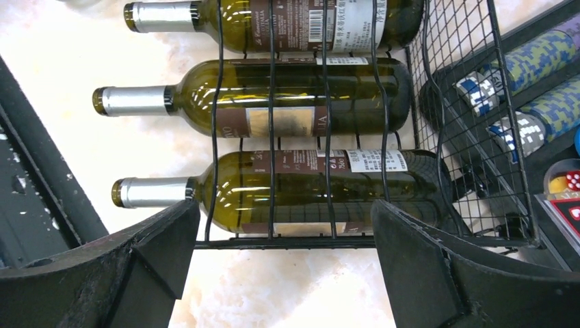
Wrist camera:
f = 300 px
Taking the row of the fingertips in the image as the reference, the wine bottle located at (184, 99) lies above it.
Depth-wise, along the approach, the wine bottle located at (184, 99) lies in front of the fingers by 142 millimeters.
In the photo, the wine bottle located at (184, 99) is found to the left of the gripper.
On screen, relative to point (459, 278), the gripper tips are higher.
